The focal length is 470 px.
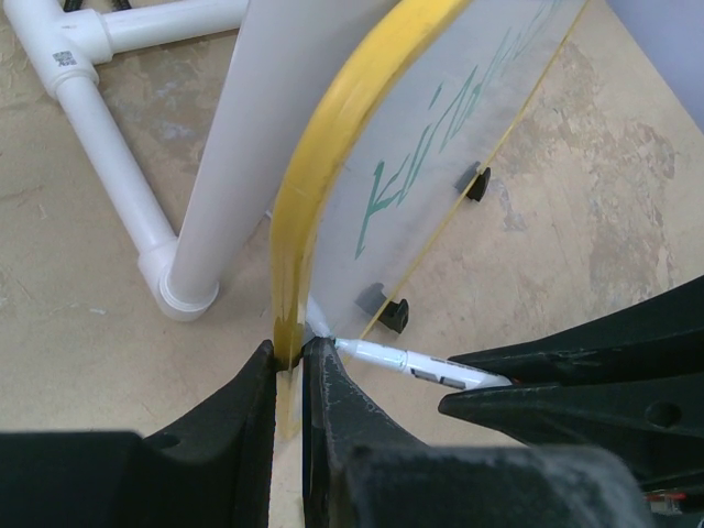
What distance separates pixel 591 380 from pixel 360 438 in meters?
0.143

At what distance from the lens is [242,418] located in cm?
8.2

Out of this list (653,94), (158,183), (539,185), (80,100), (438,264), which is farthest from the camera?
(653,94)

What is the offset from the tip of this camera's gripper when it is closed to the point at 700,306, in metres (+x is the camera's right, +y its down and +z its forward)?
(0.132, -0.012, 0.015)

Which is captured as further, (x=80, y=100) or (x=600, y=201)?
(x=600, y=201)

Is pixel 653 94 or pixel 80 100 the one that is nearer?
pixel 80 100

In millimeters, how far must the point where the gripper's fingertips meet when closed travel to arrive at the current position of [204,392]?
177

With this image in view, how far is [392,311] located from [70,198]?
0.231 meters

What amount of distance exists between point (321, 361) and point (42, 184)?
0.265 meters

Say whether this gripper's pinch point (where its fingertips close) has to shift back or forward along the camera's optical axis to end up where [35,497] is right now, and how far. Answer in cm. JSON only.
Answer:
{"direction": "back", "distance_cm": 11.7}

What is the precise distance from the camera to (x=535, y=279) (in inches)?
17.28

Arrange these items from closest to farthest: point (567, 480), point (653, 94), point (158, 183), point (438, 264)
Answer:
point (567, 480) → point (158, 183) → point (438, 264) → point (653, 94)

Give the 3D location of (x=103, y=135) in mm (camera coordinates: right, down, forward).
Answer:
(-150, -77, 276)

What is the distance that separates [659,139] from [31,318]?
2.163ft

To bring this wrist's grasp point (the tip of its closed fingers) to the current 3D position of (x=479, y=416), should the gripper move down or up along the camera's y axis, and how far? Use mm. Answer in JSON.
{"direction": "down", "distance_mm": 38}

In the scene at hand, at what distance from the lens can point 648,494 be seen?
0.622 feet

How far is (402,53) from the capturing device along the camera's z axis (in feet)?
0.256

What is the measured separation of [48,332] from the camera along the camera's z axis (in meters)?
0.268

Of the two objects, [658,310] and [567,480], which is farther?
[658,310]

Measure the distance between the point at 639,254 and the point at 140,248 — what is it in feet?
1.590

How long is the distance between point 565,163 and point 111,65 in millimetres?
429

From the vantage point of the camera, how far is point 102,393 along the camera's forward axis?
0.891 ft

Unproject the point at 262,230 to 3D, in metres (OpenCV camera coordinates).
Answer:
(-0.066, -0.024, 0.342)

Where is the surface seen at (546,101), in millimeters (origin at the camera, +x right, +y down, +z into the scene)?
(205, -172, 512)

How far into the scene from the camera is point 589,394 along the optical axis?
0.566 ft

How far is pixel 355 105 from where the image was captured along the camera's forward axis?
0.259 ft

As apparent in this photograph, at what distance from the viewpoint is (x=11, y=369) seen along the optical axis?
256 mm
